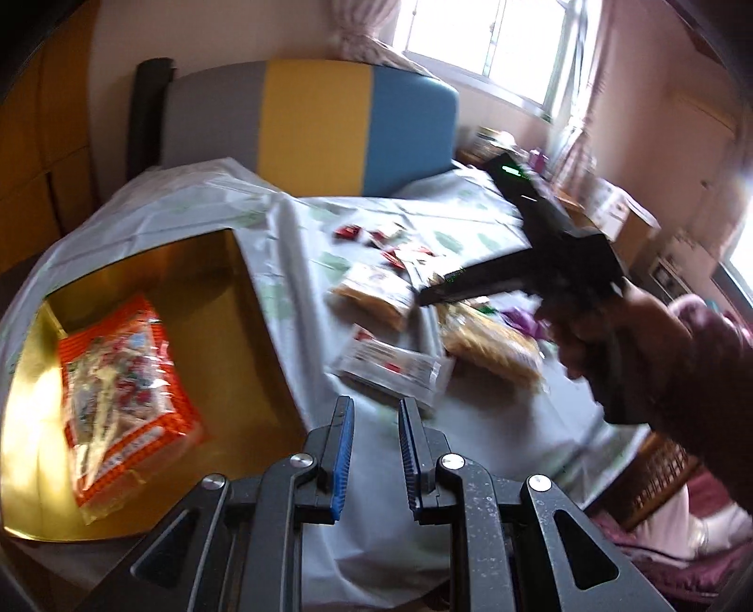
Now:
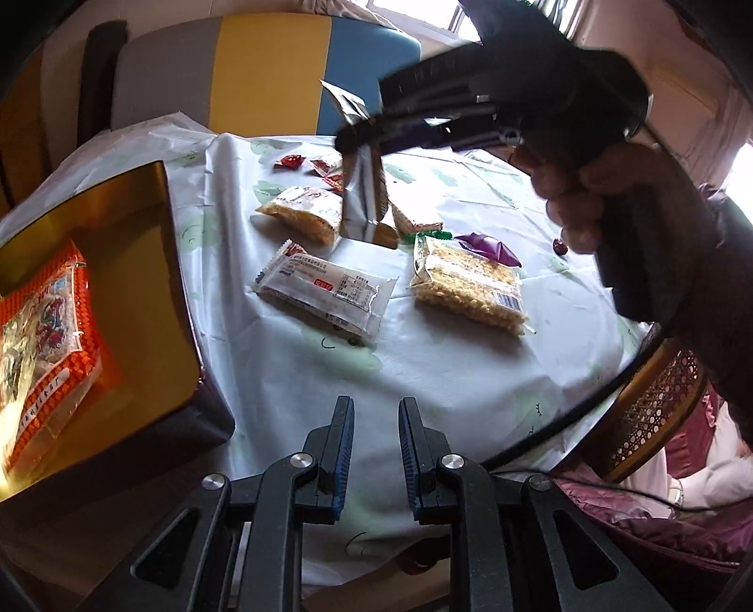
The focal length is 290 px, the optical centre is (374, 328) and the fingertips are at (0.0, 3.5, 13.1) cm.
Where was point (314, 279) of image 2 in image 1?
[385, 363]
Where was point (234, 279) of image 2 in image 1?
[312, 357]
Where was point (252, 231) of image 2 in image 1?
[325, 310]
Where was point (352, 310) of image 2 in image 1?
[418, 389]
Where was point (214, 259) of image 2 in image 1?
[290, 334]
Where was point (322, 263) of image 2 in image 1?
[392, 350]
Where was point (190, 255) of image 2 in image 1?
[270, 330]
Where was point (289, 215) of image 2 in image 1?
[361, 298]
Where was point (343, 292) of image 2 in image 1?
[410, 374]
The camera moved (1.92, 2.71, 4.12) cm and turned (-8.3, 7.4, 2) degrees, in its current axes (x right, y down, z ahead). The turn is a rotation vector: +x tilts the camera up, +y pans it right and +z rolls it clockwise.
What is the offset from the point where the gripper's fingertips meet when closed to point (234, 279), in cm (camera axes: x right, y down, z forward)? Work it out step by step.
Match in image 1: (312, 357)
Lens distortion: too large to triangulate
Depth by eye: about 18.7 cm
Right of the camera: about -9.9 cm
Down from the camera: about -3.5 cm
Offset = (right, down, depth) - fingertips = (-9.9, -3.5, 18.7) - (0.0, 3.5, 13.1) = (-9.9, -7.0, 5.6) cm
Between the fingers? no
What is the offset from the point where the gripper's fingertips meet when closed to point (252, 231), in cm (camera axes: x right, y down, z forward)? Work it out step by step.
Match in image 1: (325, 310)
Lens distortion: too large to triangulate
Depth by eye: about 21.3 cm
Right of the camera: about -10.0 cm
Down from the camera: about -8.0 cm
Offset = (right, down, depth) - fingertips = (-10.0, -8.0, 21.3) - (0.0, 3.5, 13.1) = (-10.0, -11.5, 8.2) cm
Between the fingers? no
